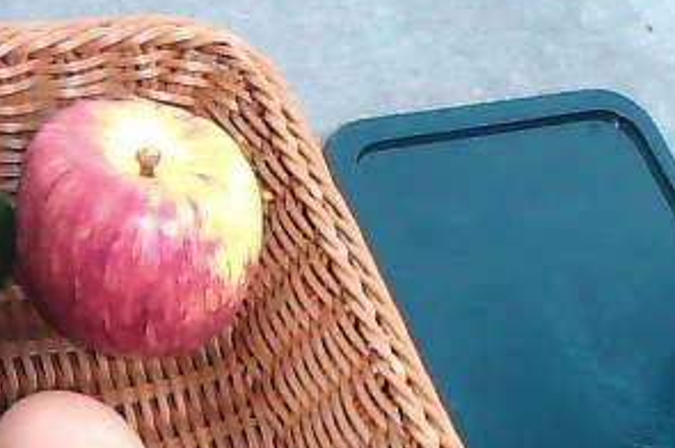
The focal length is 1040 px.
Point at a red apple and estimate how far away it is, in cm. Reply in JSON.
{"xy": [140, 227], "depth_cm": 28.8}
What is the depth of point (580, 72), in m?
0.498
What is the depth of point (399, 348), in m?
0.314
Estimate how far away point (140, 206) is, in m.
0.288
